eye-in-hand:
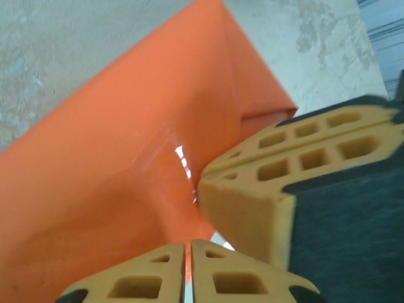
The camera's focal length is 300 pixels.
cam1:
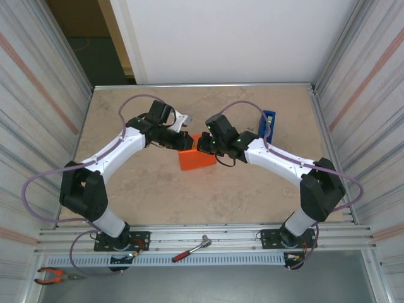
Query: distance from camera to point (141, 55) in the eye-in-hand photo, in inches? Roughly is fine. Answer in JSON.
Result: {"estimate_in": 4}
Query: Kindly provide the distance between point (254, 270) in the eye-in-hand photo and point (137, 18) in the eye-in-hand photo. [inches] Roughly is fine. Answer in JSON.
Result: {"estimate_in": 10}
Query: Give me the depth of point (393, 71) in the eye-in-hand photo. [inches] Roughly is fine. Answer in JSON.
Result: {"estimate_in": 25}
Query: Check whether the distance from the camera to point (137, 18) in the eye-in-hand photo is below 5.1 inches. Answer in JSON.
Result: {"estimate": false}
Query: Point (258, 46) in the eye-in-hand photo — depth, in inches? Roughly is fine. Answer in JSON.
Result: {"estimate_in": 14}
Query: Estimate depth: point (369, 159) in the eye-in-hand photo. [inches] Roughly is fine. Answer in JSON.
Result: {"estimate_in": 3}
